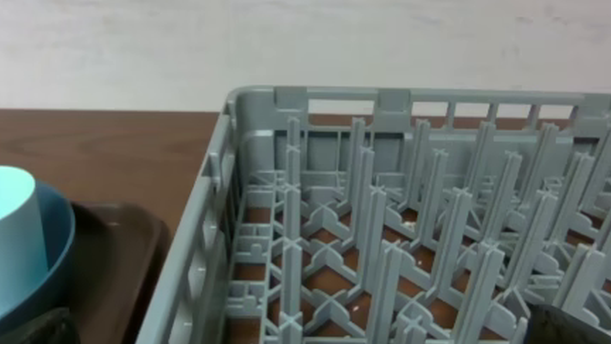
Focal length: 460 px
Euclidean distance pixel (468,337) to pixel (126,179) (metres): 0.35
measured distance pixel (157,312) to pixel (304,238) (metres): 0.20
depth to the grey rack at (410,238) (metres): 0.39
